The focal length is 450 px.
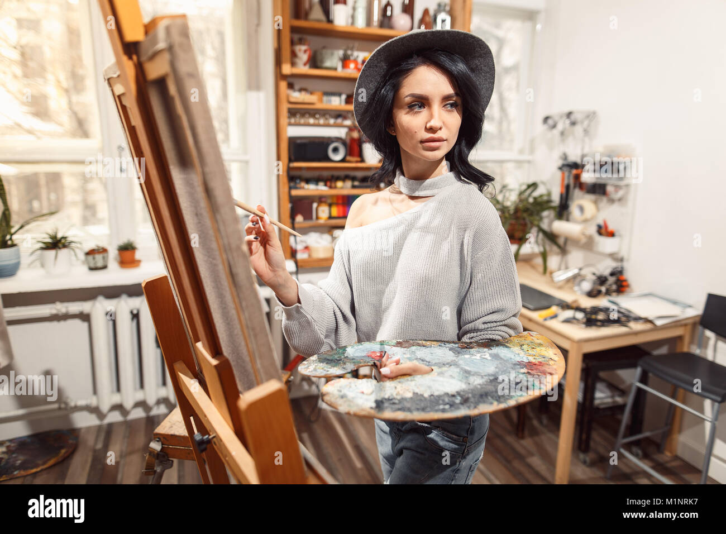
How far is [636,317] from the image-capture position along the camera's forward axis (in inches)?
88.3

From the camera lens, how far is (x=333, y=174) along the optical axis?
2.79 metres

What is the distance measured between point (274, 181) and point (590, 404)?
2.13 m

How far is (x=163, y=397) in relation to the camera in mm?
2672

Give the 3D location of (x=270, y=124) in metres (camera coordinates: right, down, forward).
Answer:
(-0.54, -0.83, 2.64)

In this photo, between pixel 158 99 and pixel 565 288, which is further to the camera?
pixel 565 288

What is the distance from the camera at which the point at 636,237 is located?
102 inches

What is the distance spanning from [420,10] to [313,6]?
2.40 ft

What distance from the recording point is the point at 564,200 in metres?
2.96

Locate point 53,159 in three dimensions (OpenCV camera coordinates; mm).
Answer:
(-1598, -556, 2338)

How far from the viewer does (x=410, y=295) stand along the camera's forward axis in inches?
35.0

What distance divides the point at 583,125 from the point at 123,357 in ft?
9.98

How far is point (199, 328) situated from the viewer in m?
0.73

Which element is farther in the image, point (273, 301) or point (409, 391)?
point (273, 301)

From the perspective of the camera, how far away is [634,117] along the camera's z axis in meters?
2.54

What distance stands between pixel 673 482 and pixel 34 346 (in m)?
3.31

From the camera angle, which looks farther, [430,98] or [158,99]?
[430,98]

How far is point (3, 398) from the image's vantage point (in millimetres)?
2377

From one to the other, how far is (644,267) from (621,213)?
0.34 m

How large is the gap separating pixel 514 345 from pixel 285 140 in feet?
6.54

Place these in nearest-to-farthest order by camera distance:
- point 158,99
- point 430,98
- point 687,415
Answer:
point 158,99
point 430,98
point 687,415

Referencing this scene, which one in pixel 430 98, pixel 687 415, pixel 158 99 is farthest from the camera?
pixel 687 415

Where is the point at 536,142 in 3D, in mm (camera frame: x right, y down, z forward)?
(1271, -908, 3305)
